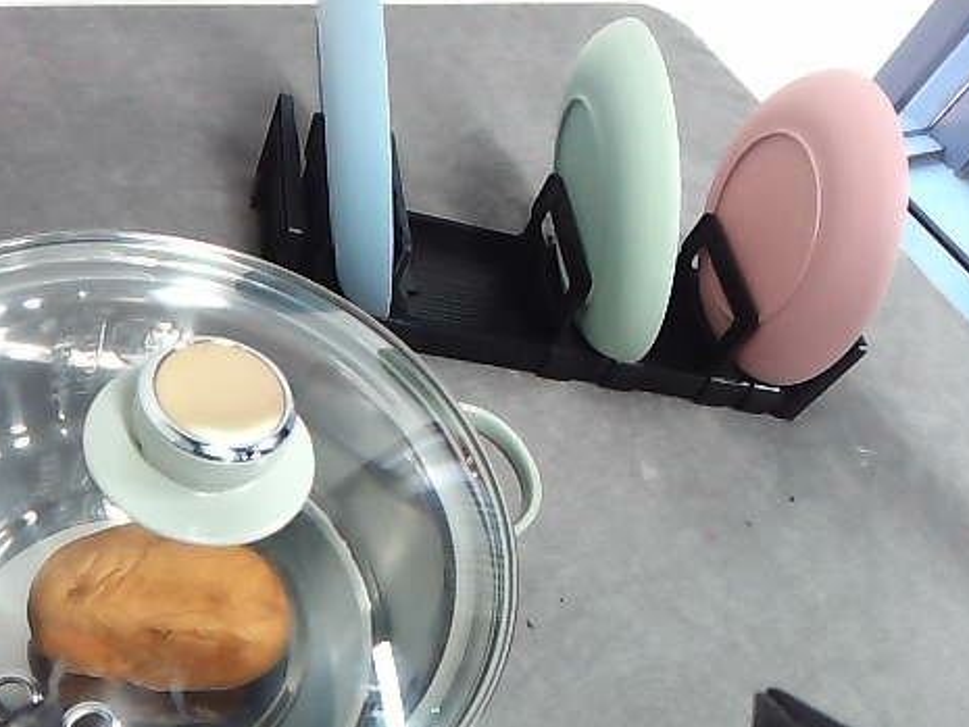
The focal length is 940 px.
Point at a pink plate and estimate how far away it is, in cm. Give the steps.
Location: (803, 226)
Edge pixels: (777, 383), (829, 71)
Apparent size = √((829 − 777)² + (383 − 71)²) = 316 px
Real size ≈ 19.4 cm
Distance = focal length × real size ÷ apparent size = 940 × 19.4 ÷ 316 = 57.7 cm
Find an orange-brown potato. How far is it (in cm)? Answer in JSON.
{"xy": [159, 607], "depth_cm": 33.8}
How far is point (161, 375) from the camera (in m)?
0.278
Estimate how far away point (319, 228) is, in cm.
51.9
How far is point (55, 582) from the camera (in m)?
0.340
